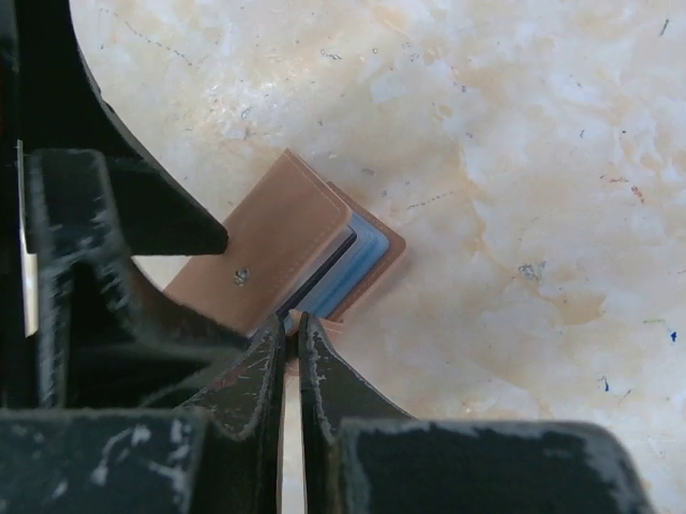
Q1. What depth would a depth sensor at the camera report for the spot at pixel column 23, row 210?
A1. 4.1 inches

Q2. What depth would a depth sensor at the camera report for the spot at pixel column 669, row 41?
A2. 8.2 inches

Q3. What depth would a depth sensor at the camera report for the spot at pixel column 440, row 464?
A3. 1.3 inches

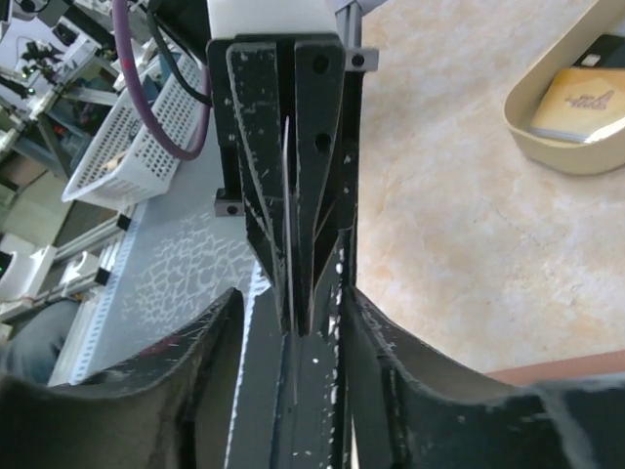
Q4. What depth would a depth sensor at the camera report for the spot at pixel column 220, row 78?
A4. 7.5 inches

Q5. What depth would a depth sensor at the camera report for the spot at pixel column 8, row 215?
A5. 180.9 inches

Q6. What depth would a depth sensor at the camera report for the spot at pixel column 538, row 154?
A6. 13.0 inches

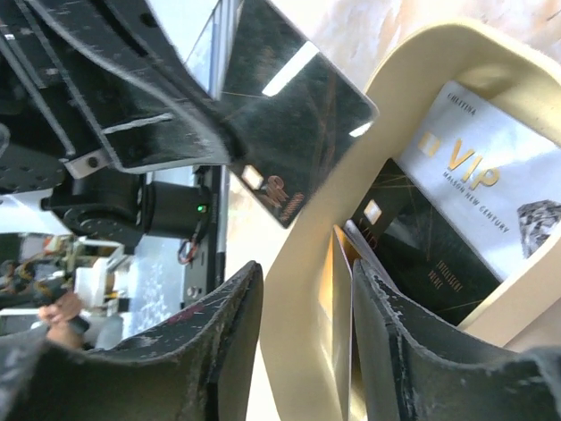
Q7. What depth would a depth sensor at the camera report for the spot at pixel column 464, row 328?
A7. 4.1 inches

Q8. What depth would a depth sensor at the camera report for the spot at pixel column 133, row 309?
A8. 31.0 inches

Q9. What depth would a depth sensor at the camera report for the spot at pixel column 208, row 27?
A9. 22.9 inches

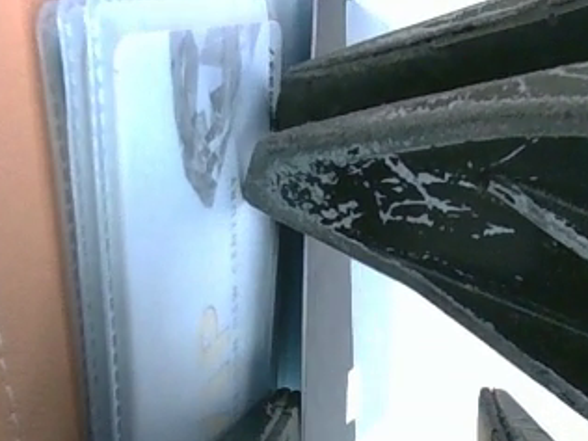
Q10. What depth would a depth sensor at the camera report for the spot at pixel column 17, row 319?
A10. 3.3 inches

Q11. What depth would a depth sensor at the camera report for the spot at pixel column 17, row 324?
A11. 3.3 inches

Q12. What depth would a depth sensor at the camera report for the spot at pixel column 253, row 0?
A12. 4.5 inches

